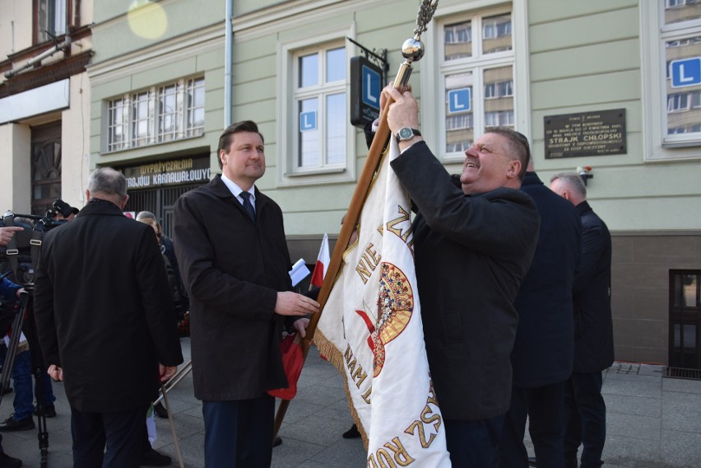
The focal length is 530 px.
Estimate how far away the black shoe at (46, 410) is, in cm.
464.3
